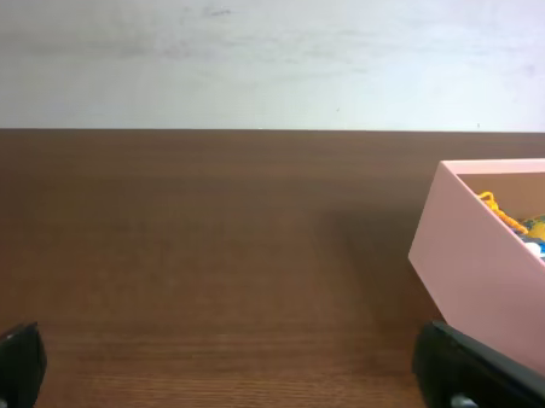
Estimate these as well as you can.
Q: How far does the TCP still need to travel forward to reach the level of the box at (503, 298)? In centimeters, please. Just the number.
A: 12.6
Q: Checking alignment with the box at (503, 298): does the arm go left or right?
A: right
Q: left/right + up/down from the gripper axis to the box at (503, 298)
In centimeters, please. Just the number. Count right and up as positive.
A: (17.4, -9.1)
